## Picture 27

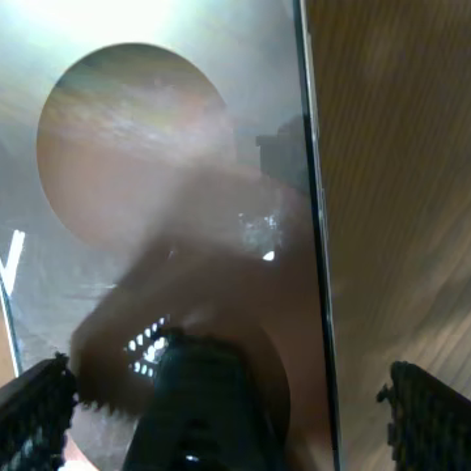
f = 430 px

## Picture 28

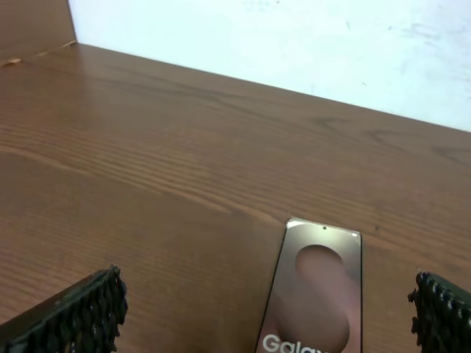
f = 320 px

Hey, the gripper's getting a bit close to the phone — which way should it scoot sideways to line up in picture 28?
right
